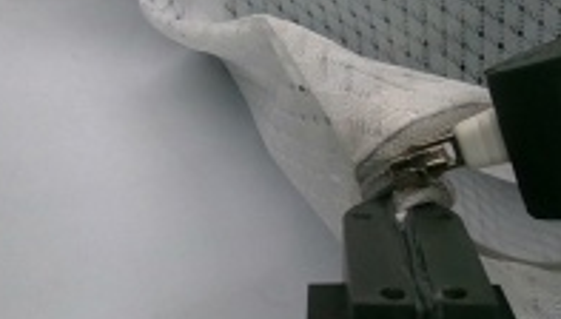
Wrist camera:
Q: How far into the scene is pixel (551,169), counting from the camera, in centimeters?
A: roughly 10.2 centimeters
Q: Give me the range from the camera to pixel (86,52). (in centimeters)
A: roughly 27.0 centimeters
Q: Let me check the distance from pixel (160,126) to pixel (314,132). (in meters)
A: roughly 0.088 meters
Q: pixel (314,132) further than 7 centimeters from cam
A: yes
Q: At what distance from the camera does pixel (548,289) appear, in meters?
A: roughly 0.175 meters
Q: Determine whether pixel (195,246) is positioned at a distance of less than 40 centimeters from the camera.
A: yes
